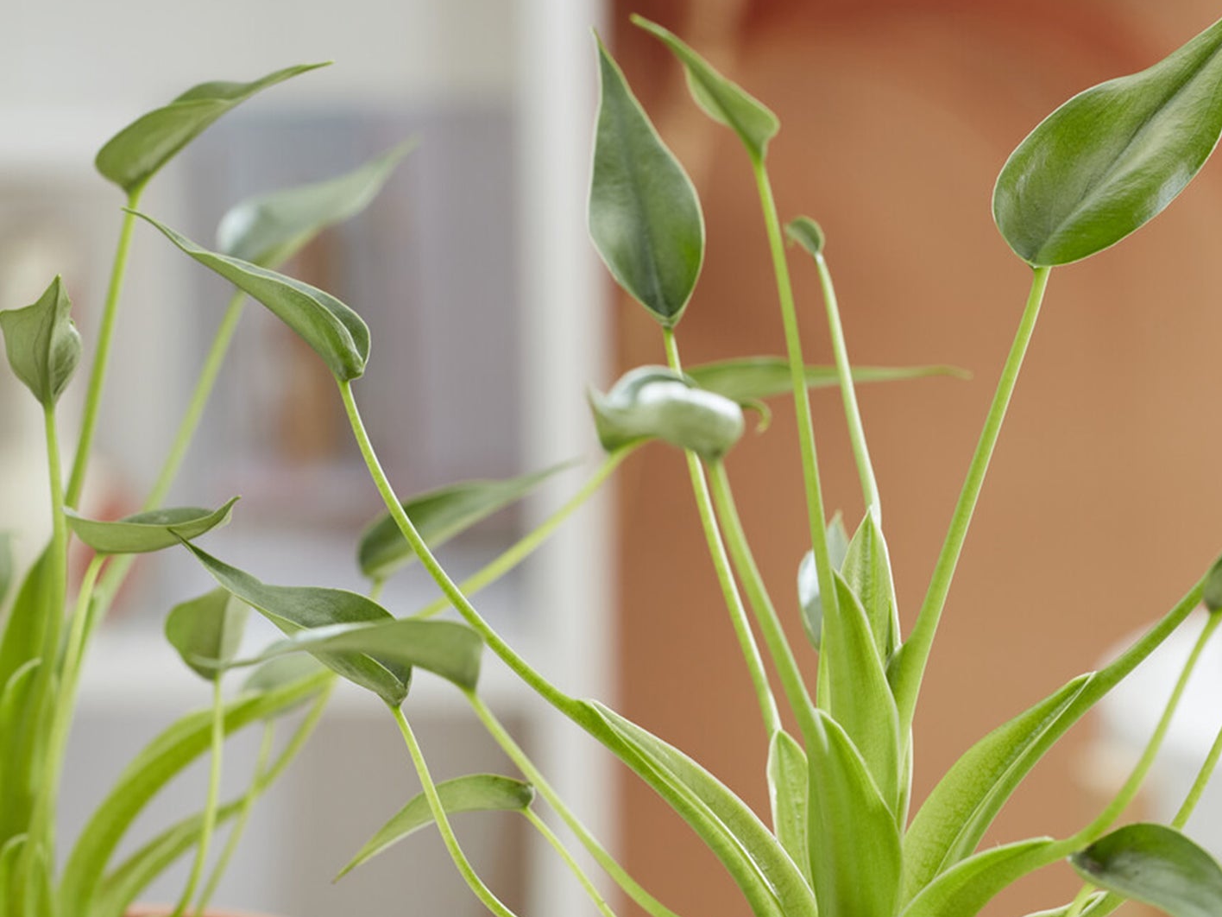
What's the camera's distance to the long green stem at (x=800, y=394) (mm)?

627 mm.

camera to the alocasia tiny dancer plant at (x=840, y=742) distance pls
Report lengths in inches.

23.8 in.

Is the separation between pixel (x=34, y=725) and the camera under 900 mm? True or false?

True.

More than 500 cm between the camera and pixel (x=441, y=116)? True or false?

False.

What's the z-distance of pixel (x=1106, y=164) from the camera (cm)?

60.6 cm.

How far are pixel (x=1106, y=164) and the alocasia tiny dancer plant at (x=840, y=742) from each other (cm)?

12.0 cm.

